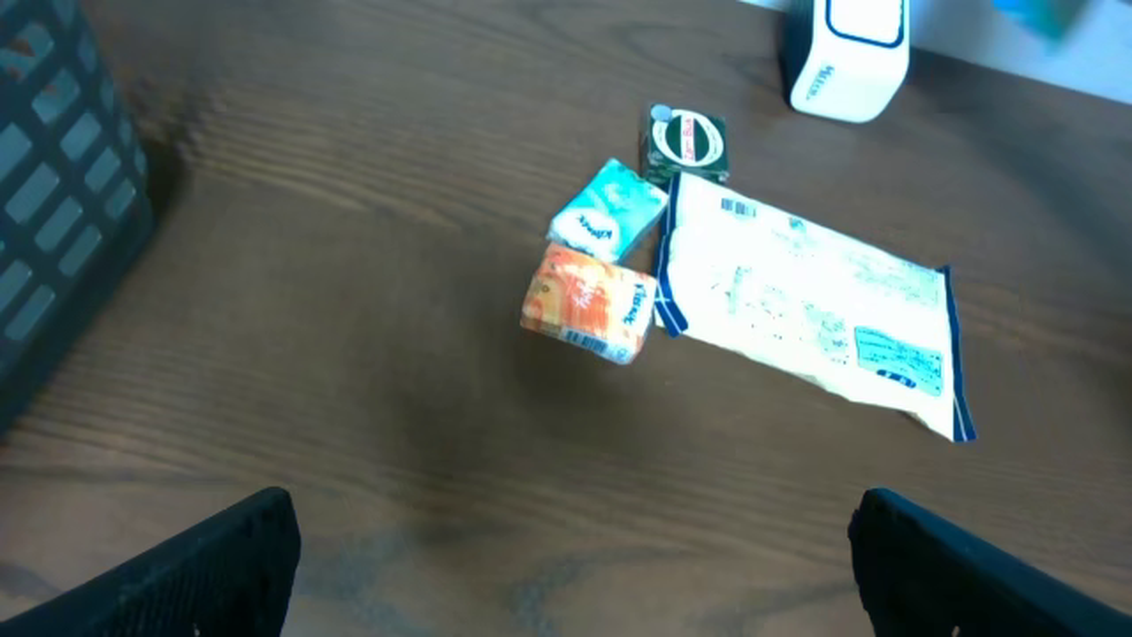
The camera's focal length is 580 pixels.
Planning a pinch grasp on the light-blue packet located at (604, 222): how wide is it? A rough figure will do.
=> 5 centimeters
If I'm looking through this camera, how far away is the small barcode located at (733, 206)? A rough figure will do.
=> 38 centimeters
